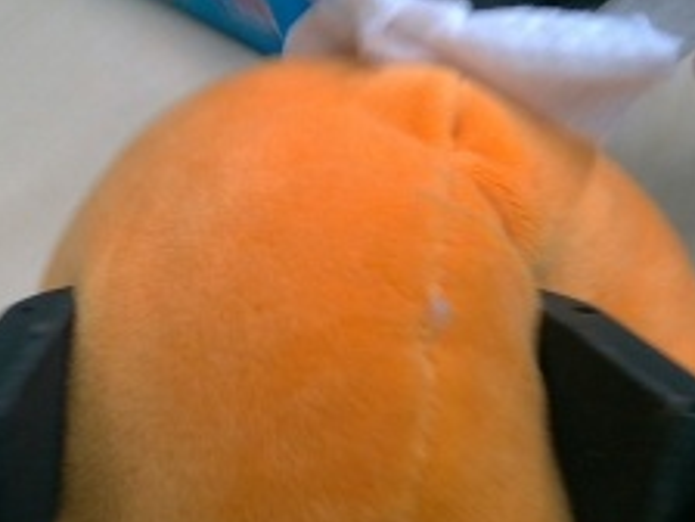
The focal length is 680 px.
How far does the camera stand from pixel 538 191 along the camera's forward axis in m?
0.098

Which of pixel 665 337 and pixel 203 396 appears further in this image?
pixel 665 337

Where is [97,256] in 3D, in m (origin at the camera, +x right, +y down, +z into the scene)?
(-0.035, -0.001, 0.091)

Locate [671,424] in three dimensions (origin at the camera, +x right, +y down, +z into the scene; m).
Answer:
(0.032, 0.017, 0.073)

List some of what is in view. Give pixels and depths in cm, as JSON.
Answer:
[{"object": "plush", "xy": [308, 380], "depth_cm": 7.9}]

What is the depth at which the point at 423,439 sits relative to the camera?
79 millimetres

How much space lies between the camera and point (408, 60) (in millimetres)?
100

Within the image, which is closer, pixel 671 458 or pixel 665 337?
pixel 671 458

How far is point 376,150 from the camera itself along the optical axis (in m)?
0.092

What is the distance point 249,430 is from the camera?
0.253 feet

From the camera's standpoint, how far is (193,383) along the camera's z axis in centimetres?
7.9

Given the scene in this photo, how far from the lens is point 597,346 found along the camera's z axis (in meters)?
0.085

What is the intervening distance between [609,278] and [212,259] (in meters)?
0.059

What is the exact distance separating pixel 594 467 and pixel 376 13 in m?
0.069

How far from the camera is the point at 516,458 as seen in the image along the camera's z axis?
8.4 cm

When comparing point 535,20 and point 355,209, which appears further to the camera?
point 535,20

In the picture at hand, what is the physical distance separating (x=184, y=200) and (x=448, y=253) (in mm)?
35

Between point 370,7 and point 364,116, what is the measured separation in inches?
0.95
